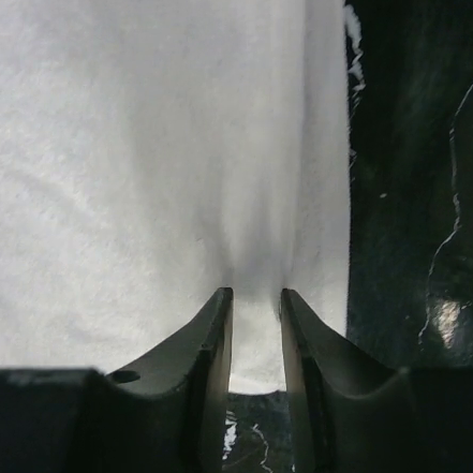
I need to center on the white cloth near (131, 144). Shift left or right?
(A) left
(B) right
(A) left
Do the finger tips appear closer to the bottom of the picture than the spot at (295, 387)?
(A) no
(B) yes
(A) no
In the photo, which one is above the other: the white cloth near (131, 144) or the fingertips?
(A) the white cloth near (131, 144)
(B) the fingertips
(A) the white cloth near (131, 144)
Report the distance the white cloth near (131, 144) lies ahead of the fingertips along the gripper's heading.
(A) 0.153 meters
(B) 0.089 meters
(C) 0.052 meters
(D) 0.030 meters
(D) 0.030 meters
